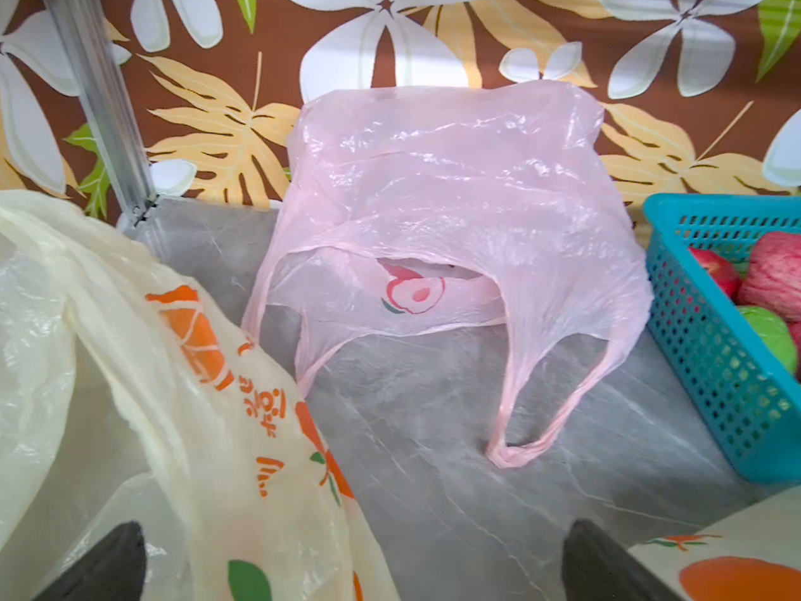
(1) Depth estimate for the pink bag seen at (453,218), please. Measure in inches. Just the number.
Solution: 15.2
(2) How far should the hand move laterally to line up with the teal basket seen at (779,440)? Measure in inches. Just the number. Positive means left.
Solution: -11.7
(3) Is the pink bag on the gripper's line, within 2 inches? (Y/N)
Solution: N
(4) Tell me the distance from the viewpoint to the teal basket. Measure in inches. Just the number.
Solution: 11.6
